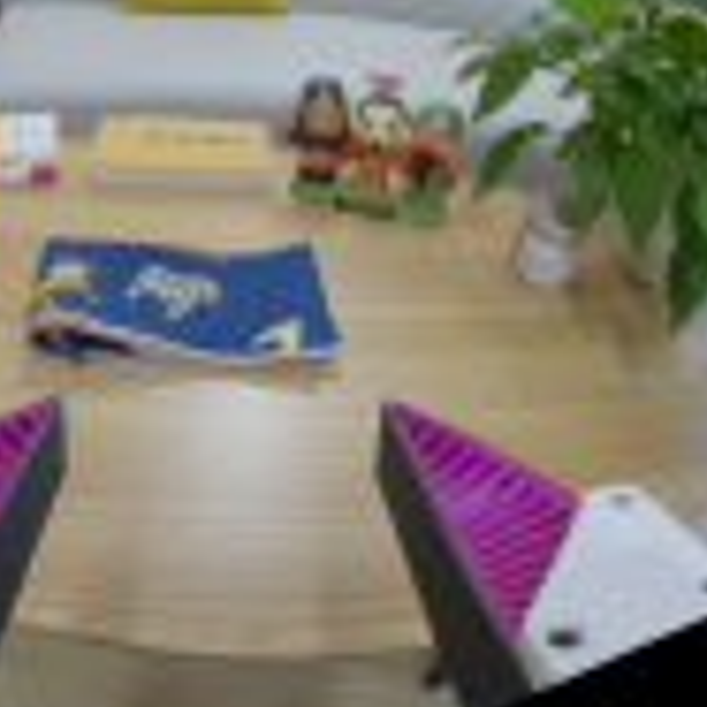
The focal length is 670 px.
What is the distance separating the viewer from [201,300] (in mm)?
550

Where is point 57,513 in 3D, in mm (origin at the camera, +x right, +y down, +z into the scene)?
(-179, 112, 388)

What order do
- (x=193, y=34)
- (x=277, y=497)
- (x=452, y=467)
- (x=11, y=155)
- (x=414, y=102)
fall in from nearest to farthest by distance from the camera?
(x=452, y=467)
(x=277, y=497)
(x=11, y=155)
(x=414, y=102)
(x=193, y=34)

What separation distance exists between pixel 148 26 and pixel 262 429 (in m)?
1.109

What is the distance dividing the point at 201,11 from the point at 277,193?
0.899 metres

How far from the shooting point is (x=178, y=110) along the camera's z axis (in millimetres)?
1048

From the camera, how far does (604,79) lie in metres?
0.505

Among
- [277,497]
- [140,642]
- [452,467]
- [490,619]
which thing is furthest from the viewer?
[277,497]

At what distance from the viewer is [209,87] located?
104.8 cm

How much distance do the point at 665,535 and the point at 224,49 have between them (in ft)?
4.212

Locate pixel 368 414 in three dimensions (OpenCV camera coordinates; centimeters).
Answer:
(1.2, 4.6, 50.2)

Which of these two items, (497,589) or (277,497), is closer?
(497,589)

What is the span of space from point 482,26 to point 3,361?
4.960ft

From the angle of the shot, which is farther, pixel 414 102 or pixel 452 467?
pixel 414 102

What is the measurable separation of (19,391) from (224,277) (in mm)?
206

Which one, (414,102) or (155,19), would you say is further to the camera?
(155,19)

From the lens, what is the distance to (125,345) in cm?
49.4

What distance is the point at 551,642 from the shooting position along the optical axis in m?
0.083

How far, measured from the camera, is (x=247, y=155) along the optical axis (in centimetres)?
71.5

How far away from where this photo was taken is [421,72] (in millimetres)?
1250

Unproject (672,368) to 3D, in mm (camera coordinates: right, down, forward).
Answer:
(306, 35, 587)

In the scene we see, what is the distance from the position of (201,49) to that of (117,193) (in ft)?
2.169

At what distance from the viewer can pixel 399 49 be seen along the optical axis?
1.341 m
